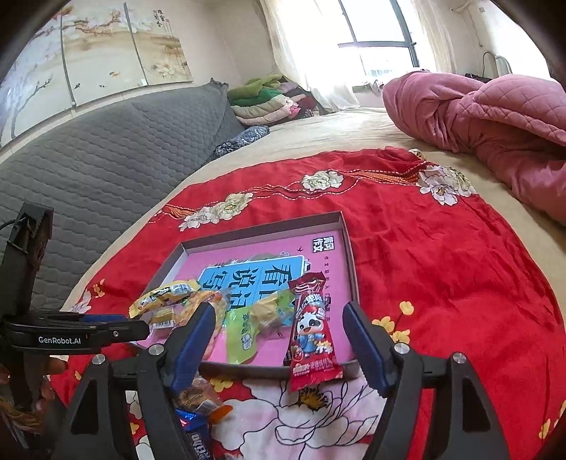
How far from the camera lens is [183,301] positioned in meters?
0.296

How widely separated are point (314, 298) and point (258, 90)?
191.8 centimetres

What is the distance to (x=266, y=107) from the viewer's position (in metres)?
1.579

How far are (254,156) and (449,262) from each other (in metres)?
0.851

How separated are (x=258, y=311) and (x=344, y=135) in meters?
0.828

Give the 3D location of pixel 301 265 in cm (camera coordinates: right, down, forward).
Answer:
(2.8, 2.4, 28.7)

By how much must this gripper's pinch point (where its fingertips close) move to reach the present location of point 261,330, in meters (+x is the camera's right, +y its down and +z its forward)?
(-0.020, 0.045, 0.075)

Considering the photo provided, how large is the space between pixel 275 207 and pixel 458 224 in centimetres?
33.5

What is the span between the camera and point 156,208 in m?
0.757

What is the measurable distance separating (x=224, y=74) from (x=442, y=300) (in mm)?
2624

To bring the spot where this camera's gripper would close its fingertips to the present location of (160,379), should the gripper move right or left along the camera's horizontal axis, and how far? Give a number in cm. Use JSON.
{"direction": "left", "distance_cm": 4.4}

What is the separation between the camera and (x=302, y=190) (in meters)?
0.449

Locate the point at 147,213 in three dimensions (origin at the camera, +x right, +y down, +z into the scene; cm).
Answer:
(-54.3, -13.7, 76.0)

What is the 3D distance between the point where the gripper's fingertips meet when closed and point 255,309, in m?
0.086

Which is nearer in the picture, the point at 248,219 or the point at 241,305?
the point at 241,305

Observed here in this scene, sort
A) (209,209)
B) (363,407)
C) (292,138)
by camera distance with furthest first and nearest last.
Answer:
1. (292,138)
2. (209,209)
3. (363,407)

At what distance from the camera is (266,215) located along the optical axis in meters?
0.412

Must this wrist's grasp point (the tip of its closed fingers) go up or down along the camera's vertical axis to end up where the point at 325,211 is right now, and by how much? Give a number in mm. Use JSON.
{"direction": "up", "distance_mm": 100}

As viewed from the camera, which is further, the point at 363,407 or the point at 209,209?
the point at 209,209

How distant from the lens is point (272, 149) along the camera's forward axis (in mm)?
896

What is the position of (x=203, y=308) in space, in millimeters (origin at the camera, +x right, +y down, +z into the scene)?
(-41, 32, 107)

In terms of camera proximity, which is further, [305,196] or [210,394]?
[305,196]

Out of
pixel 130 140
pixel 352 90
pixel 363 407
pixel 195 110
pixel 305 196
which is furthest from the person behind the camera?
pixel 352 90

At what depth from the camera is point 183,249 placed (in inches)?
15.60

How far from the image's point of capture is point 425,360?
0.069m

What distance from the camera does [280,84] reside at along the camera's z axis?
1.731 meters

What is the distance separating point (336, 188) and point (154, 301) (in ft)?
1.264
